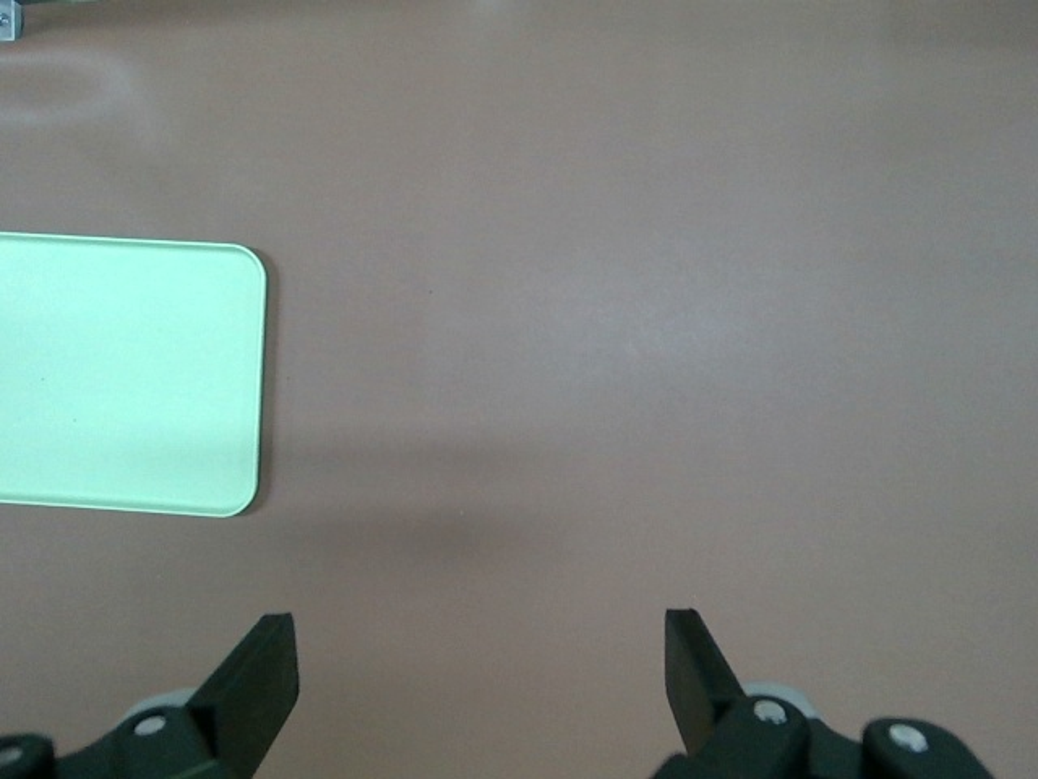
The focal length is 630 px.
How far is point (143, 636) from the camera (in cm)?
62.6
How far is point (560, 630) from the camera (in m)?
0.610
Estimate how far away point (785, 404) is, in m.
0.596
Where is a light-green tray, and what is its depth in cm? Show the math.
Position in the image: (132, 340)
Endpoints: (122, 508), (134, 241)
Apparent size = sqrt((134 - 122)**2 + (508 - 241)**2) = 267 px
True size ~ 26.5 cm
Distance = focal length * true size / apparent size = 630 * 26.5 / 267 = 62.5 cm
